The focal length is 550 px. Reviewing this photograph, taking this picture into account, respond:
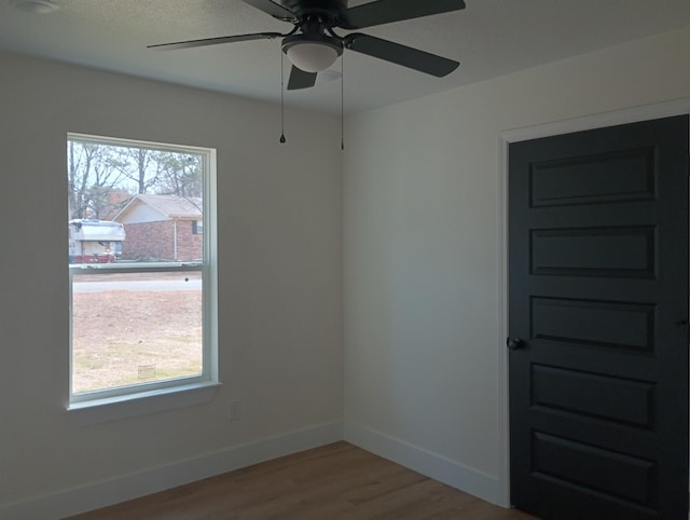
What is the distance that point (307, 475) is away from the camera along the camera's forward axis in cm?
373

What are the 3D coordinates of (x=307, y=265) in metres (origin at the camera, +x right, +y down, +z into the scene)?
(-0.28, 0.05, 4.20)

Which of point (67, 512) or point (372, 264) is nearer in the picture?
point (67, 512)

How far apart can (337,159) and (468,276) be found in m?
1.52

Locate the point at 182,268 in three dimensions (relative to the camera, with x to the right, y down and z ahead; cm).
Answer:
(-108, 5, 366)

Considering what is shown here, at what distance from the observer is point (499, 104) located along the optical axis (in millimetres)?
3293

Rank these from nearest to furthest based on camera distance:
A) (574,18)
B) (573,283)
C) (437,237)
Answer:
(574,18) < (573,283) < (437,237)

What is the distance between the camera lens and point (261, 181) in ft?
12.9

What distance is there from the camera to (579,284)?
2924 millimetres

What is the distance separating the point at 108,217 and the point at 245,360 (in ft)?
4.34

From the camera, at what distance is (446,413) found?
3625 millimetres

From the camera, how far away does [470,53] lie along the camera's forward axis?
2.87 metres

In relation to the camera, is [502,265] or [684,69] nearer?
[684,69]

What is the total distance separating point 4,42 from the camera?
8.98ft

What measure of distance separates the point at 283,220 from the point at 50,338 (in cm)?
170

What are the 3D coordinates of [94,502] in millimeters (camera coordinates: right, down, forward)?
(-1454, 1404, 3195)

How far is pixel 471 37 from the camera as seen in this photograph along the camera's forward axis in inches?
104

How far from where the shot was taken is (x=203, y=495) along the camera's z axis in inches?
134

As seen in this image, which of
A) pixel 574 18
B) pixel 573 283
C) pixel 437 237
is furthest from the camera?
pixel 437 237

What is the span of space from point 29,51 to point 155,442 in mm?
2357

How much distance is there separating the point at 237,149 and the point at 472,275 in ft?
5.88

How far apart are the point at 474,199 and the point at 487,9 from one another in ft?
4.32

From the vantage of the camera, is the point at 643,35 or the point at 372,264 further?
the point at 372,264
